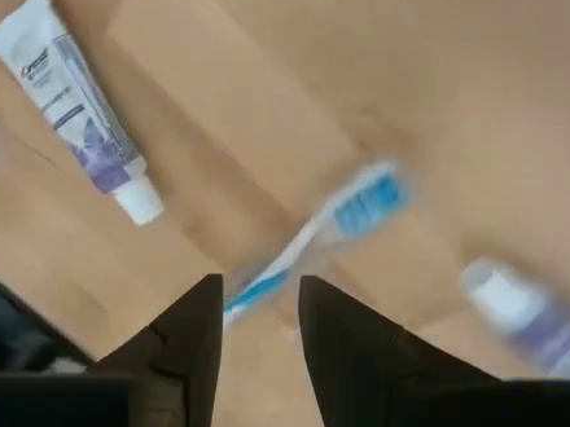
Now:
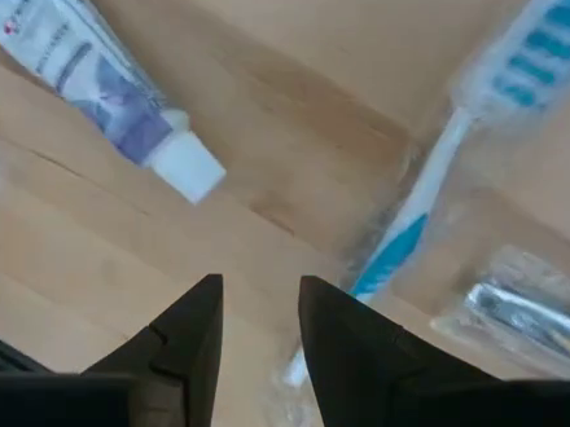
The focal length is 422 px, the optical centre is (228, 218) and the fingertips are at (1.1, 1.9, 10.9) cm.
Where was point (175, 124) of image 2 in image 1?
[133, 174]
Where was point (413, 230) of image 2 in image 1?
[279, 277]
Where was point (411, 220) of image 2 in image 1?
[276, 272]
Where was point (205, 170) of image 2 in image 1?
[150, 208]
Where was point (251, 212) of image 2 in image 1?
[180, 232]
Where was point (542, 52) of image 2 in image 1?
[359, 208]
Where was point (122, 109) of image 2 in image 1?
[97, 158]
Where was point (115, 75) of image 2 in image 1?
[97, 133]
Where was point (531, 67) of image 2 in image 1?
[353, 213]
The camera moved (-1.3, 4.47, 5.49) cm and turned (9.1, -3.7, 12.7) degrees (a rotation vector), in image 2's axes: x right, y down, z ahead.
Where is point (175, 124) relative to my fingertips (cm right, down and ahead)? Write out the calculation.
In image 1: (133, 174)
Lens distortion: small
Corrected for the turn = (133, 174) rotated by (-9.1, 3.7, -12.7) degrees = (161, 260)
Shift in y = 260 − 124 = 136 px
Pixels from centre = 260 − 218 = 42 px
Depth = (focal length × move down − pixels from centre × move ahead) ÷ shift = (422 × 4.47 − 42 × 5.49) ÷ 136 = (1886.34 − 230.58) ÷ 136 = 1655.76 ÷ 136 = 12.2 cm
Right of the camera = (x − centre x) × depth ÷ focal length = (175 − 228) × 12.2 ÷ 422 = -1.5 cm
Down from the camera = (y − centre y) × depth ÷ focal length = (124 − 218) × 12.2 ÷ 422 = -2.7 cm
Offset = (right, down, depth) − fingertips = (-1.5, -2.7, 12.2) − (1.1, 1.9, 10.9) = (-2.6, -4.6, 1.3) cm
If I closed now, would that point be between the fingertips? no
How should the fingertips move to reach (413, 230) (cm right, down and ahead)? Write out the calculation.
In image 1: (279, 277)
Lens distortion: small
Corrected for the turn = (279, 277) rotated by (-9.1, 3.7, -12.7) degrees = (329, 331)
Shift in y = 331 − 230 = 101 px
Pixels from centre = 331 − 218 = 113 px
Depth = (focal length × move down − pixels from centre × move ahead) ÷ shift = (422 × 4.47 − 113 × 5.49) ÷ 101 = (1886.34 − 620.37) ÷ 101 = 1265.97 ÷ 101 = 12.5 cm
Right of the camera = (x − centre x) × depth ÷ focal length = (413 − 228) × 12.5 ÷ 422 = 5.5 cm
Down from the camera = (y − centre y) × depth ÷ focal length = (230 − 218) × 12.5 ÷ 422 = 0.4 cm
Offset = (right, down, depth) − fingertips = (5.5, 0.4, 12.5) − (1.1, 1.9, 10.9) = (4.4, -1.5, 1.6) cm
If I closed now, would that point be between the fingertips? no
